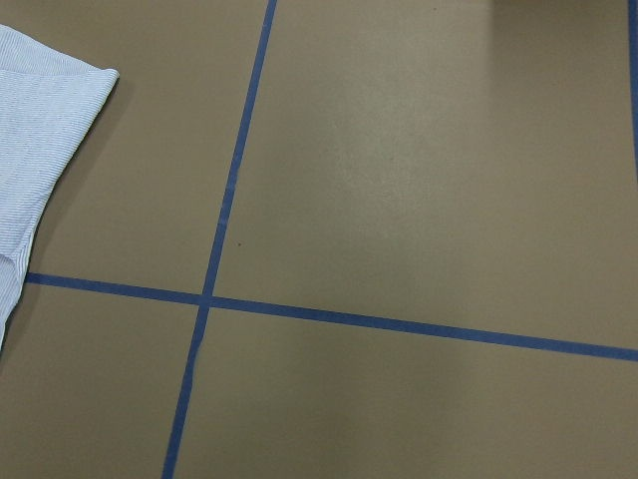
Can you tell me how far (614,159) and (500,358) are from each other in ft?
0.768

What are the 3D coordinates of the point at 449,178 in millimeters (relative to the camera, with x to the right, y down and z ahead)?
(127, -59, 455)

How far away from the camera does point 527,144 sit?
46.4cm

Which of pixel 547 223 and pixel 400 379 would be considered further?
pixel 547 223

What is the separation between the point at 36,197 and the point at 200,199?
16.0 centimetres

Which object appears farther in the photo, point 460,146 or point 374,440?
point 460,146

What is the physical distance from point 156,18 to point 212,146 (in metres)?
0.184

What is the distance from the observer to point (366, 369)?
1.315ft

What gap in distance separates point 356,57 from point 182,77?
0.625ft

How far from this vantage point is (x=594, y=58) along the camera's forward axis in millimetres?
494

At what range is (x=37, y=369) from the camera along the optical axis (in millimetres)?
409

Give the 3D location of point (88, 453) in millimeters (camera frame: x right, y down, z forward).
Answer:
(-195, 181, 386)

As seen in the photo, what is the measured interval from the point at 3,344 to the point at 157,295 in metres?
0.143

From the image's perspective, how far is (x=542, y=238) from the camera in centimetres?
43.3

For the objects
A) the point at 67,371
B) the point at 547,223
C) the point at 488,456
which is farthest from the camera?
the point at 547,223

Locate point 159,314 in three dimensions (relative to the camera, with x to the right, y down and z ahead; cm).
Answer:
(-14.6, 7.0, 42.1)

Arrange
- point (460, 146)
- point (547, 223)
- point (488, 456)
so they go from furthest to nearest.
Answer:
point (460, 146) > point (547, 223) > point (488, 456)

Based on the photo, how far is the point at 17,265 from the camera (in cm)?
43.0

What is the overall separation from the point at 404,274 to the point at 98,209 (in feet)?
1.002

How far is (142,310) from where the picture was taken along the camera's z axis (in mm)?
423

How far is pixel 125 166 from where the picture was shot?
47.0 centimetres

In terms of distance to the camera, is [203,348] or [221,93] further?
[221,93]

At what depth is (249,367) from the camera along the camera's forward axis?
404 millimetres
